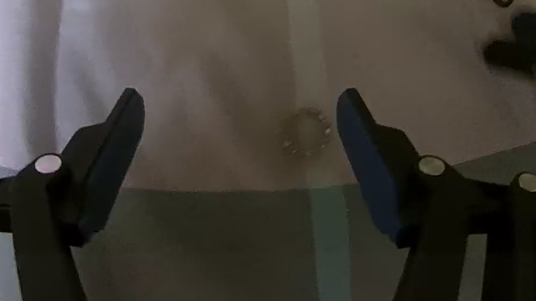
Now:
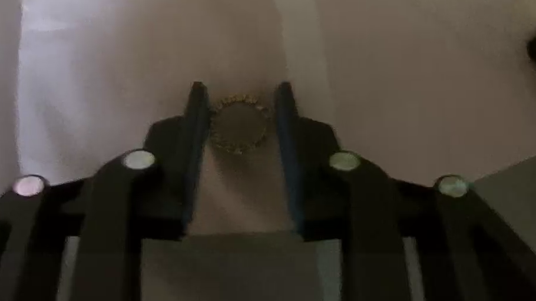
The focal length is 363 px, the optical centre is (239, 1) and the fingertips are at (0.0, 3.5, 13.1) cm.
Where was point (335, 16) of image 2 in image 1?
[337, 17]
